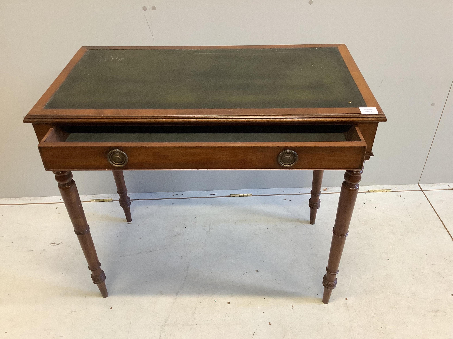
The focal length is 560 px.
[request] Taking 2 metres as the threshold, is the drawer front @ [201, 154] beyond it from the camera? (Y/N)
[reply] N.
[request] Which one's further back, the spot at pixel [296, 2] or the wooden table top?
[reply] The spot at pixel [296, 2].
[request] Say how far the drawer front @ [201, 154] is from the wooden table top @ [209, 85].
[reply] About 0.23 metres.
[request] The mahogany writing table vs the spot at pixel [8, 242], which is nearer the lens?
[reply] The mahogany writing table.
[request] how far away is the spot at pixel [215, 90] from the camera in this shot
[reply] About 1.46 metres.
